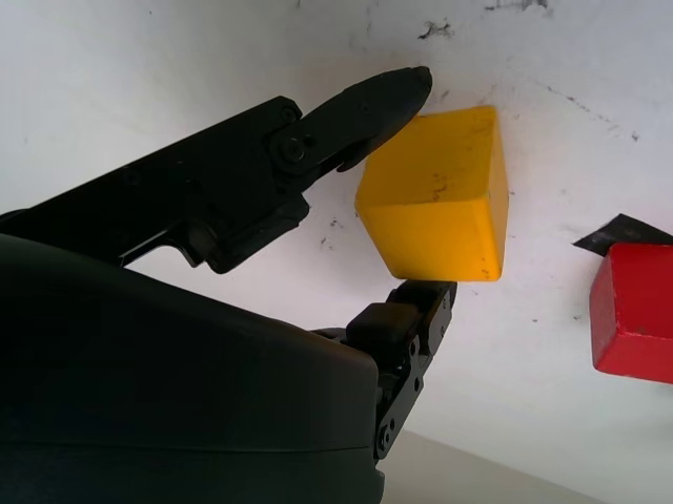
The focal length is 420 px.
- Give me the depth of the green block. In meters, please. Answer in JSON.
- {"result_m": null}
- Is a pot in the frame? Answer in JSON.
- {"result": false}
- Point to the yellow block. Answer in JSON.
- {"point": [437, 194]}
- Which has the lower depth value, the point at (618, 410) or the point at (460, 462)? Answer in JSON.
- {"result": "point at (618, 410)"}
